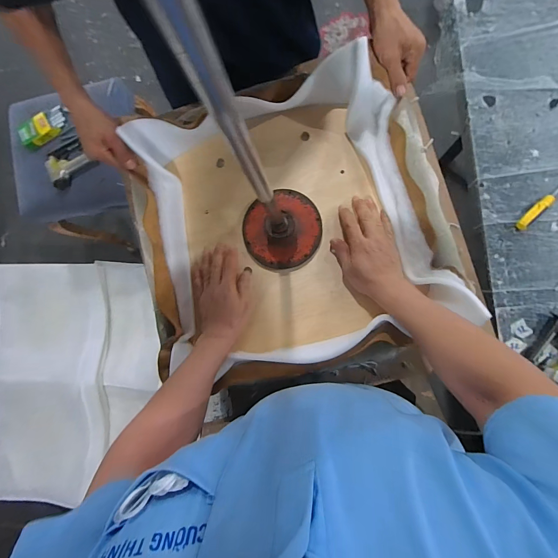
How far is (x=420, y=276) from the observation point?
54.2cm

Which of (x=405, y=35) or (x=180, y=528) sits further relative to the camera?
(x=405, y=35)

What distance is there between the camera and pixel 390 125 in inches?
21.64

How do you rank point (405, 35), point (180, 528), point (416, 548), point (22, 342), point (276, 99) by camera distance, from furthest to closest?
point (22, 342), point (276, 99), point (405, 35), point (180, 528), point (416, 548)

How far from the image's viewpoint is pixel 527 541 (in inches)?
6.87

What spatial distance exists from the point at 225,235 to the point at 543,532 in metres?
0.542

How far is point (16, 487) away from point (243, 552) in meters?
1.942

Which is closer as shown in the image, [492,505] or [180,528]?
[492,505]

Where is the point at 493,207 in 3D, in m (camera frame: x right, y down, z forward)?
(0.590, -0.197, 0.863)

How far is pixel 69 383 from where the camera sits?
150.3 centimetres

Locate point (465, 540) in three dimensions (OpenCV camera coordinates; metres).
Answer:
(0.107, 0.150, 0.180)

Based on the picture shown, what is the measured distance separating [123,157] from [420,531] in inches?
25.52

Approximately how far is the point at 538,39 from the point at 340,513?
123.3 cm

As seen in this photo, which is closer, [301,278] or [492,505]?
[492,505]

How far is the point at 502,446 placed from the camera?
282 mm

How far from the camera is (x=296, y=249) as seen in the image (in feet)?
1.898

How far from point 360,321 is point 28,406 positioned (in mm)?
1733

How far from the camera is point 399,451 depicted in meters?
0.244

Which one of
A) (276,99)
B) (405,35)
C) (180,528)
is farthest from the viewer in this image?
(276,99)

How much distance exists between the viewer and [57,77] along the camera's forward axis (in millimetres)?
506

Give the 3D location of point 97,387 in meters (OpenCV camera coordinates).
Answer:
(-0.877, 0.523, 1.516)

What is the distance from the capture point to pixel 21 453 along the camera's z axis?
148.8 centimetres

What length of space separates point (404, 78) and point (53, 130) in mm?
1145
